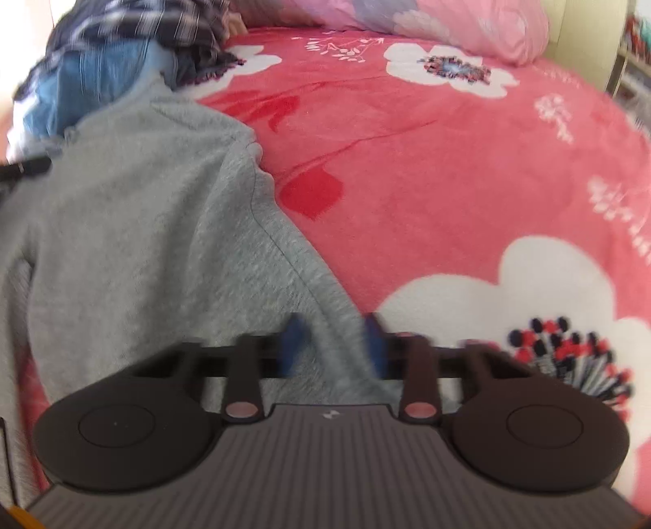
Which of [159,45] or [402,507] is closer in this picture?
[402,507]

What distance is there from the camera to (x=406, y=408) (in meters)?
0.060

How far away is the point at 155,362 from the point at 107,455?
0.128 feet

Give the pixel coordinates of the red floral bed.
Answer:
(448, 163)

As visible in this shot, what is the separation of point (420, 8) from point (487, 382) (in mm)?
606

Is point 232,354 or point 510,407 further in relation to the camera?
point 232,354

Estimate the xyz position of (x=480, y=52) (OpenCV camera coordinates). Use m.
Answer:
(0.298, -0.424, 0.449)

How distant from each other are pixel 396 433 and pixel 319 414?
1.7 cm

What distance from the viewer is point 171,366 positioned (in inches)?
2.97

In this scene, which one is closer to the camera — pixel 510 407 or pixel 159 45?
pixel 510 407

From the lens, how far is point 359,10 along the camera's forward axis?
417 millimetres

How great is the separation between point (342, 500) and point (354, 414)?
2.4 centimetres

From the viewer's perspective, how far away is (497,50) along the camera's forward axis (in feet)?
1.434

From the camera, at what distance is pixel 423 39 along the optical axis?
442 mm

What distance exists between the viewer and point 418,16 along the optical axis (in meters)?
0.405

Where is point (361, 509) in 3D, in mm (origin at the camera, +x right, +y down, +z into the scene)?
(4, 37, 34)

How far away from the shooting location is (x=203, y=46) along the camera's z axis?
0.364m

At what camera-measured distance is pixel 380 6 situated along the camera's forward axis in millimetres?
402
